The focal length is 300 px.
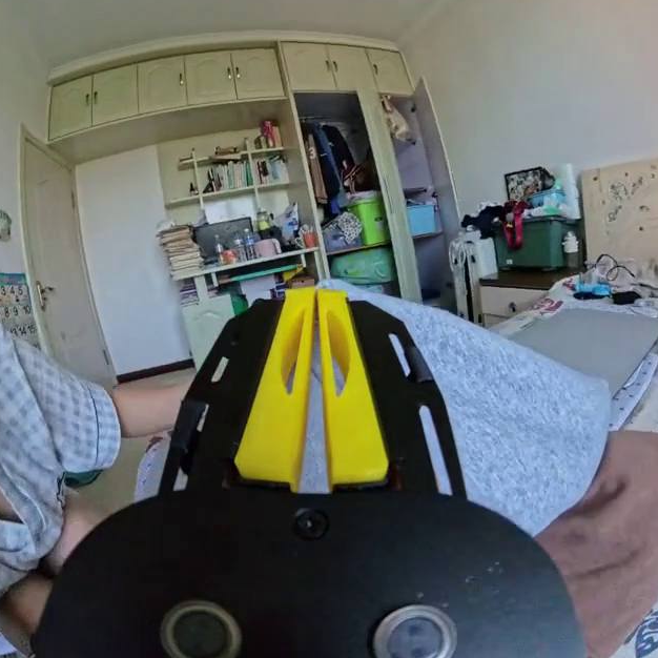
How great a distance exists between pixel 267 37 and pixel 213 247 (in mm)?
2218

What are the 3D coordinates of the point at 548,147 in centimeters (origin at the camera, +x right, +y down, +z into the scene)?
(179.8, -140.0, 173.5)

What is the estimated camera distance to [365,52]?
7.758 feet

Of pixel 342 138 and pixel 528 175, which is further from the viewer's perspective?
pixel 342 138

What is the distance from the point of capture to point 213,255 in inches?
107.01

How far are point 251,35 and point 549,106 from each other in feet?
9.079

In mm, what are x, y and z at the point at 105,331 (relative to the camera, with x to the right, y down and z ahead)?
(-2536, 85, 2839)

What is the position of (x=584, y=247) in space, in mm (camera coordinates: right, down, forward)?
(1916, -548, 1685)

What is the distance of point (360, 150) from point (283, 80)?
1188 mm

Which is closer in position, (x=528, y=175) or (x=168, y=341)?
(x=528, y=175)

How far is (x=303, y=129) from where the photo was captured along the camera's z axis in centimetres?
251.2

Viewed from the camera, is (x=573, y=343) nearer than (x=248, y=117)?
Yes

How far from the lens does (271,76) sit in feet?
7.187

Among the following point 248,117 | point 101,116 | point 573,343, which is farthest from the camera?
point 248,117

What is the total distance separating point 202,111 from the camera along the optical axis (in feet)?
7.106

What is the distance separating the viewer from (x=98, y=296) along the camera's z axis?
272.4 cm

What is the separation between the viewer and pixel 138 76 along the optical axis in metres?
1.754

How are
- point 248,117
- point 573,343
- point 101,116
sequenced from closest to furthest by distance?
point 573,343, point 101,116, point 248,117

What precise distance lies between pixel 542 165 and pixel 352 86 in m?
1.989

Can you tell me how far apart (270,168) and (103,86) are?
194.3 cm

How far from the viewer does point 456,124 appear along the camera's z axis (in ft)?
7.841

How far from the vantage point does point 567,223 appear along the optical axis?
1.674m

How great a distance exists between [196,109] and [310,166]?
1230 mm
